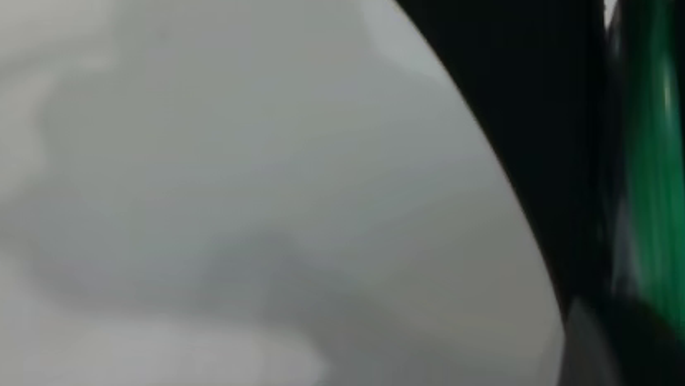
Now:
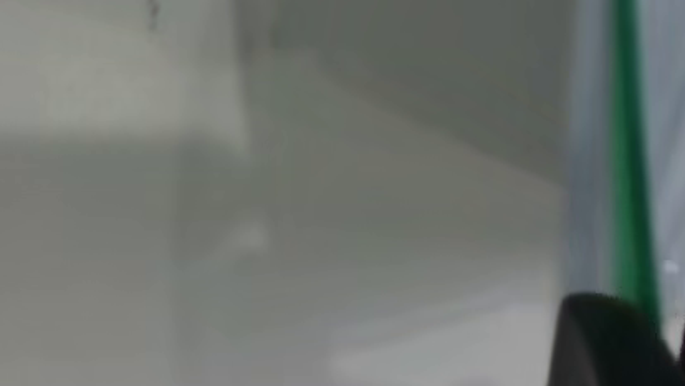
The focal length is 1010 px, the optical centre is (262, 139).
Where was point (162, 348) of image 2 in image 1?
out of view
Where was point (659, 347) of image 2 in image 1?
on the gripper
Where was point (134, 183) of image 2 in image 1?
out of view
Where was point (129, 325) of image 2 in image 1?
out of view
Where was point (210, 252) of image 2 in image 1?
out of view
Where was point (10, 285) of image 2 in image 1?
out of view
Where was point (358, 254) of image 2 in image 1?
out of view
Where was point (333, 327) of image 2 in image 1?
out of view
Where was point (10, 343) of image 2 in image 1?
out of view
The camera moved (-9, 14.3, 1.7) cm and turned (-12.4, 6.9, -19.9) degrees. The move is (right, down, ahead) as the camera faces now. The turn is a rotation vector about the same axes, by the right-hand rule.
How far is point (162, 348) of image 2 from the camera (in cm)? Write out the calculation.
Match in image 1: out of view, so can't triangulate
Depth by eye ≈ 23.4 cm
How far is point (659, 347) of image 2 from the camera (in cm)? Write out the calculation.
Match in image 1: it moves with the camera, so can't triangulate
Depth by eye ≈ 11.1 cm
